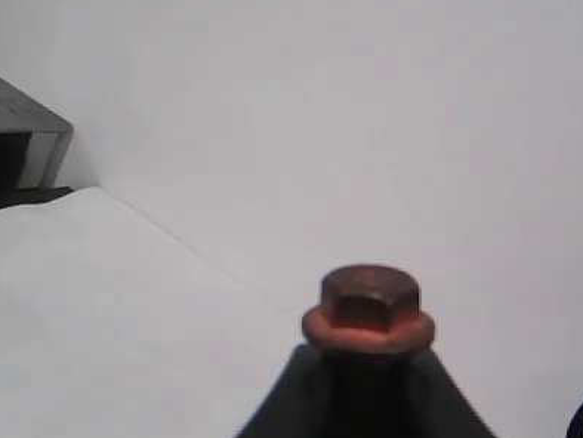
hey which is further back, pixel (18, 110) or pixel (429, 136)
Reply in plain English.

Pixel (18, 110) is deeper.

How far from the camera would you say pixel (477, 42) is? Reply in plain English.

Looks like 597 millimeters.

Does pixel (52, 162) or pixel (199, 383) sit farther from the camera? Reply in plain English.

Pixel (52, 162) is more distant.

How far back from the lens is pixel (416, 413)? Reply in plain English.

The depth is 94 millimeters.

